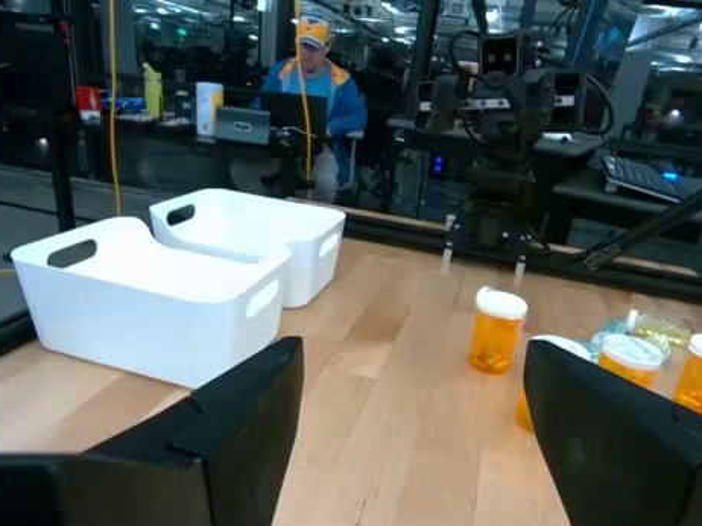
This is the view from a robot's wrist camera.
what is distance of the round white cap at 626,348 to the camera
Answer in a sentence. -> Along the camera's viewing axis, the round white cap at 626,348 is 38.5 centimeters out.
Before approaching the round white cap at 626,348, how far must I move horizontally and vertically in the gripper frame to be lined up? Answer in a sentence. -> The in-plane displacement from the gripper axis to the round white cap at 626,348 amounts to 18.9 centimeters right and 12.8 centimeters down.
